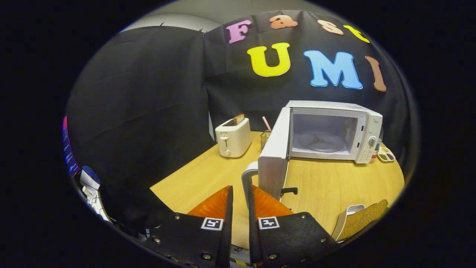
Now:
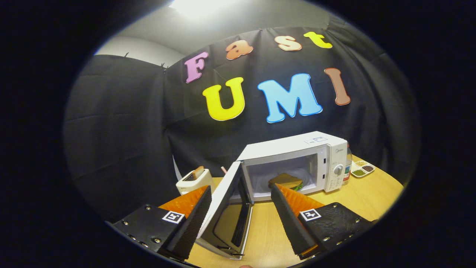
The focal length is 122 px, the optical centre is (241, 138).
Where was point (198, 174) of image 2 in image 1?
[239, 121]
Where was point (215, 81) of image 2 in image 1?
[260, 43]
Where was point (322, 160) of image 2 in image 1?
[360, 127]
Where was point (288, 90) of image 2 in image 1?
[332, 62]
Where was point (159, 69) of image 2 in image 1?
[197, 33]
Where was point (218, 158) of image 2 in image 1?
[256, 111]
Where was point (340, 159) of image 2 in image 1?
[375, 130]
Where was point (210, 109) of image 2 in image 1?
[254, 66]
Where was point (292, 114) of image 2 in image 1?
[335, 83]
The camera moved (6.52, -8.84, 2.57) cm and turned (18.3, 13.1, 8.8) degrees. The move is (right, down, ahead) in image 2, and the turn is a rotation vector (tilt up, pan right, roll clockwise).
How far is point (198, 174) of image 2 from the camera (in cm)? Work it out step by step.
In image 1: (239, 121)
Lens distortion: too large to triangulate
Depth ≈ 54.0 cm
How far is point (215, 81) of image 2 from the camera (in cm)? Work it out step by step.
In image 1: (260, 43)
Lens distortion: too large to triangulate
Depth ≈ 80.0 cm
